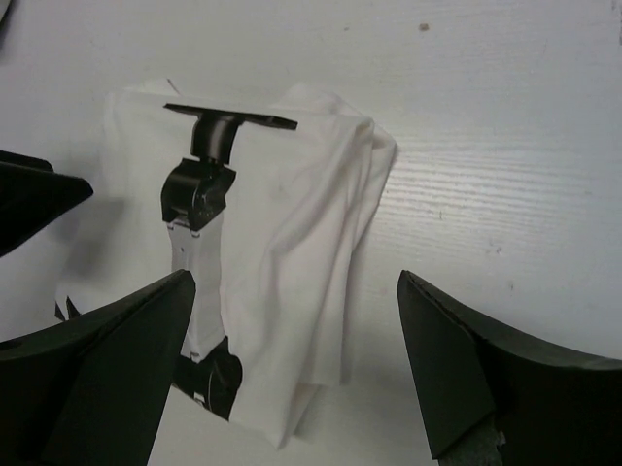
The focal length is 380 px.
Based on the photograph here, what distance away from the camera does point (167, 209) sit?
294 millimetres

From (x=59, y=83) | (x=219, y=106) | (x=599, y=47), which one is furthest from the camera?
(x=59, y=83)

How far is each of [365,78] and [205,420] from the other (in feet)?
0.944

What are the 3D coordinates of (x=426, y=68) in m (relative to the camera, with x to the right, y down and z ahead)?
(0.077, -0.114, 0.252)

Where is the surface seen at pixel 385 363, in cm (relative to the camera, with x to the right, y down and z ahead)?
(4.9, 8.3, 25.2)

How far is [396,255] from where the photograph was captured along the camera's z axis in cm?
25.3

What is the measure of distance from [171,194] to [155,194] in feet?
0.076

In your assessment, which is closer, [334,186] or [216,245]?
[334,186]

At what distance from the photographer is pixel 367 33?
0.880ft

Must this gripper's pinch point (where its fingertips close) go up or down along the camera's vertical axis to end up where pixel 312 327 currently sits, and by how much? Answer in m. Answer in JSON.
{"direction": "down", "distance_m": 0.041}

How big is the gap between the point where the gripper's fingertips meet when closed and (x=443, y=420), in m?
0.072

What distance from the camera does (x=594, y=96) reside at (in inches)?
8.51

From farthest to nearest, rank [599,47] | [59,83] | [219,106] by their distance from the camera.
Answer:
[59,83]
[219,106]
[599,47]

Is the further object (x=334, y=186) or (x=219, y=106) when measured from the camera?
(x=219, y=106)

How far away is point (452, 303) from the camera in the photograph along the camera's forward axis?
10.8 centimetres

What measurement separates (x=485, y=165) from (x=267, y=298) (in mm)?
161

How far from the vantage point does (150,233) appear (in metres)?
0.312

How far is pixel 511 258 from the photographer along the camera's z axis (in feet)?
0.747

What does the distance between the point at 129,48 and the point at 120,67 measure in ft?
0.066

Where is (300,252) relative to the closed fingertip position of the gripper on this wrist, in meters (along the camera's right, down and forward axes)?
(-0.001, -0.007, 0.098)

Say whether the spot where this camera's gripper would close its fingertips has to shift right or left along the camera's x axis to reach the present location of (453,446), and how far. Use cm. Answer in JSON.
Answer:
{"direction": "right", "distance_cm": 4.2}

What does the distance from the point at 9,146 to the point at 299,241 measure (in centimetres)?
37.8

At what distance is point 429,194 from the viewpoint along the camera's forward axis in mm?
248

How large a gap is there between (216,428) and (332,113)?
0.841 feet

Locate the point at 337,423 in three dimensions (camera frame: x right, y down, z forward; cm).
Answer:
(1.8, 12.8, 26.2)

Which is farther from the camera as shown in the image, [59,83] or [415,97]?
[59,83]

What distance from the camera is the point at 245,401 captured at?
0.245 metres
